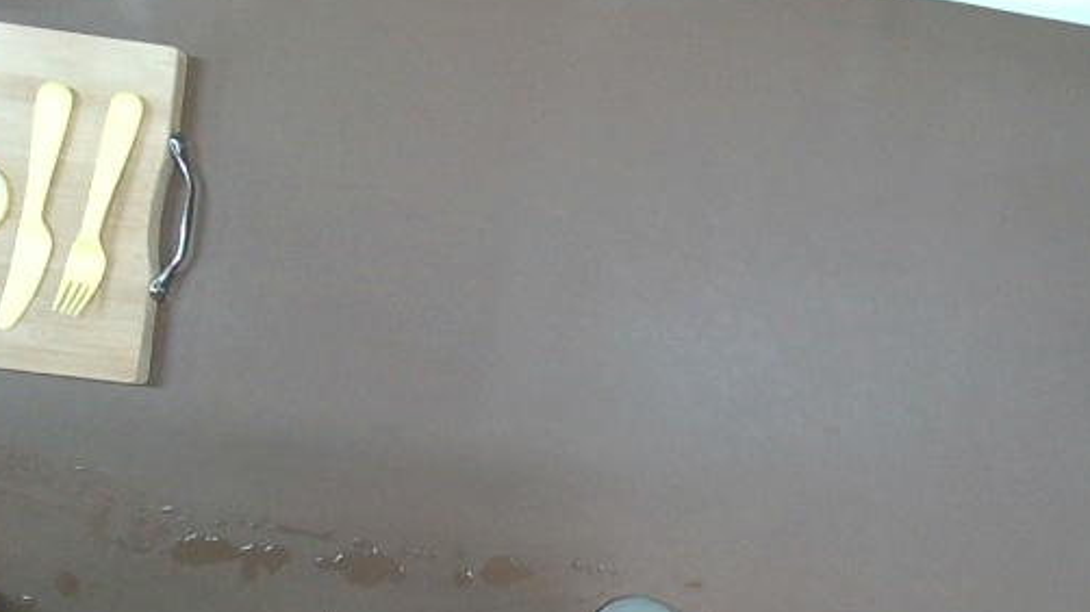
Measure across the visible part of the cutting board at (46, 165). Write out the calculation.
True size ≈ 23.9 cm
Edge pixels: (22, 370), (62, 32)
Size in the image = sqrt((62 - 22)^2 + (370 - 32)^2) = 340 px
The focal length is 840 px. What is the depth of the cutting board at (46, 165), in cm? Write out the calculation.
Depth = focal length * true size / size in the image = 840 * 23.9 / 340 = 59.0 cm
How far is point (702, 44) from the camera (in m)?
0.614
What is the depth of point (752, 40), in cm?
61.5
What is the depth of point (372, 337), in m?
0.606
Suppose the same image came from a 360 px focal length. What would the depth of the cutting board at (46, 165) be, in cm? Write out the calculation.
Depth = focal length * true size / size in the image = 360 * 23.9 / 340 = 25.3 cm
